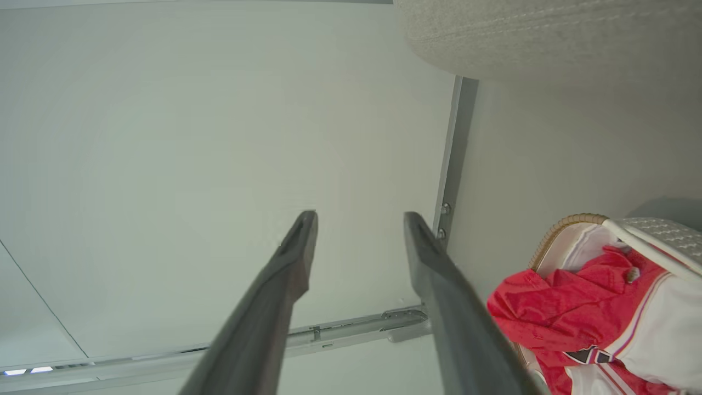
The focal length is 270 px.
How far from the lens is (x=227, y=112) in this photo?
2.081 feet

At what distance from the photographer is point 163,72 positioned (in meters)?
0.571

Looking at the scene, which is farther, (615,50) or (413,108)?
(413,108)

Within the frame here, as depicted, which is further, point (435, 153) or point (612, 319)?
point (435, 153)

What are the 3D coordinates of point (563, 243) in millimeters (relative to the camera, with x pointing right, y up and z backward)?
(304, -38, -376)

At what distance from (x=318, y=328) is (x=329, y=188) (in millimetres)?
578

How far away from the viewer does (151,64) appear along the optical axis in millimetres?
558

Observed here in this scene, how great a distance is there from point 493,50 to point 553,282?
0.353 metres

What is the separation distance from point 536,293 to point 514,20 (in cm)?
38.7

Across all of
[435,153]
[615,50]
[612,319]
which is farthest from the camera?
[435,153]

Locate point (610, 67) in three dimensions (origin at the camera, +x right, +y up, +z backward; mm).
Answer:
(156, 90, -152)

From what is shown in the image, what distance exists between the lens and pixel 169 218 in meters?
0.734

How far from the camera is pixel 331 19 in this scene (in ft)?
1.889

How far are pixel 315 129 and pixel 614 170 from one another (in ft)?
1.988

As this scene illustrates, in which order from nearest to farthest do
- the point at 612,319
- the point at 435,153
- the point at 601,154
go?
the point at 612,319
the point at 601,154
the point at 435,153

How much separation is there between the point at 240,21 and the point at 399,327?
3.306ft

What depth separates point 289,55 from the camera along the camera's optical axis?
598mm

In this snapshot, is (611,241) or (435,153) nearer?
(611,241)

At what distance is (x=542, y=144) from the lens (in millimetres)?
555

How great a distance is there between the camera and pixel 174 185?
693 millimetres

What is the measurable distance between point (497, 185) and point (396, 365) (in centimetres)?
64.2

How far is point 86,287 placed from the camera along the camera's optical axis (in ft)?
2.606

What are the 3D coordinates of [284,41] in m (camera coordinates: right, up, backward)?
(-0.148, 0.386, -0.584)
